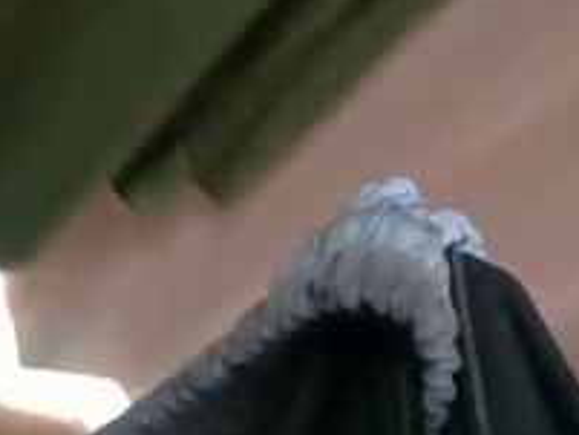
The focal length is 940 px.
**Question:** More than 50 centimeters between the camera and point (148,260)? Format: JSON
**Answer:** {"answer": true}

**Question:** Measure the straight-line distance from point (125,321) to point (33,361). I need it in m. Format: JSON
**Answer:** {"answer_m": 0.108}

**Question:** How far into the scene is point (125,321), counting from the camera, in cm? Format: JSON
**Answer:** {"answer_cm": 94.1}

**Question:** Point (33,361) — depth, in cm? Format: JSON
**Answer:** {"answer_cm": 96.0}

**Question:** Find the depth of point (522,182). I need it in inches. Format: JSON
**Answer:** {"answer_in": 27.1}

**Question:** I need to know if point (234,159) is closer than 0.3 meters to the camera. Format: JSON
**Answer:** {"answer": false}

